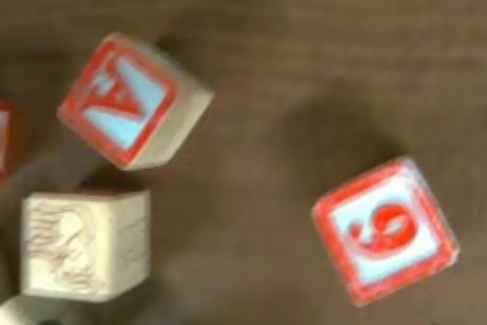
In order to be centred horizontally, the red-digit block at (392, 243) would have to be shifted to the left.
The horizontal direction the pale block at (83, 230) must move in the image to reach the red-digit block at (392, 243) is right.
